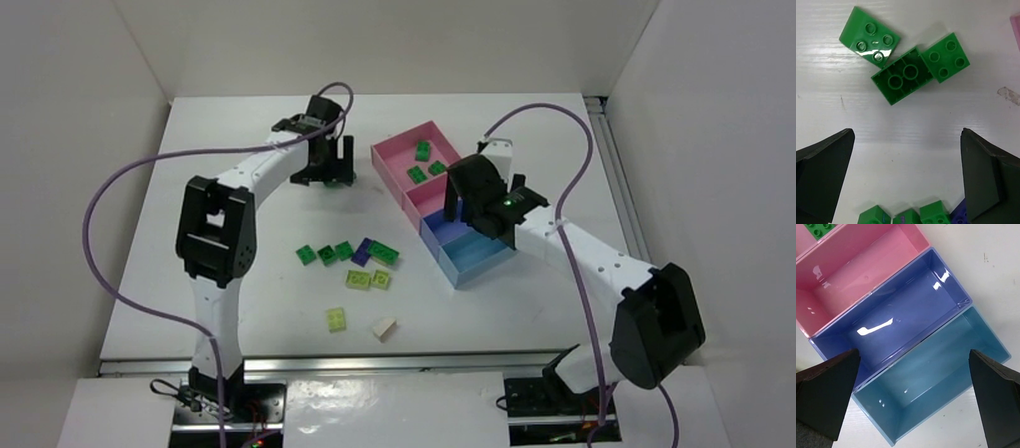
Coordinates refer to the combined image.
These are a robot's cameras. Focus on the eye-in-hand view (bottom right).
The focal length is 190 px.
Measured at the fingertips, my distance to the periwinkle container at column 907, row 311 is 0.132 meters.
